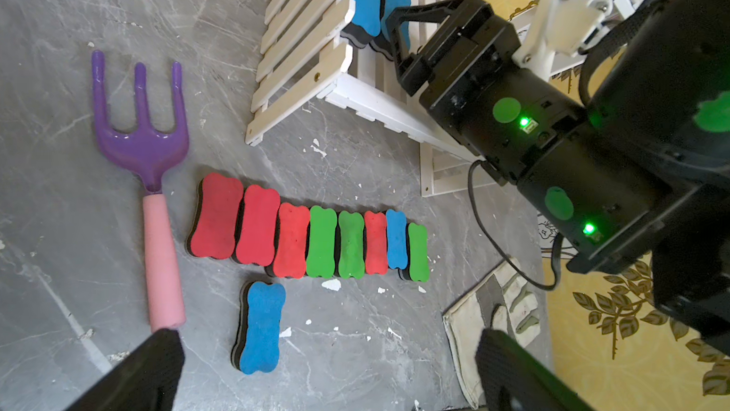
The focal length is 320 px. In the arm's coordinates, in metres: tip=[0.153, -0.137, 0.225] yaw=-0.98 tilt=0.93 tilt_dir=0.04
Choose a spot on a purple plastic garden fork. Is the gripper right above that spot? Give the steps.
Purple plastic garden fork: pixel (142, 148)
Spot straight below the gripper: (180, 297)
Error right in the image ≈ -0.041 m
Error up in the image ≈ 0.115 m
Image right, in the arm's axes = (cos(yaw), sin(yaw)) = (cos(-0.98), sin(-0.98)) = (0.557, -0.830)
Image up, in the arm's axes = (-sin(yaw), cos(yaw)) = (0.830, 0.557)
Move = error right × image right + error up × image up = -0.041 × (0.557, -0.830) + 0.115 × (0.830, 0.557) = (0.073, 0.098) m
New position = tip + move = (0.153, -0.137) + (0.073, 0.098) = (0.226, -0.039) m
Length of the move = √(0.073² + 0.098²) = 0.122 m
Lined up (within 0.02 m)? 0.122 ≥ 0.02, so no
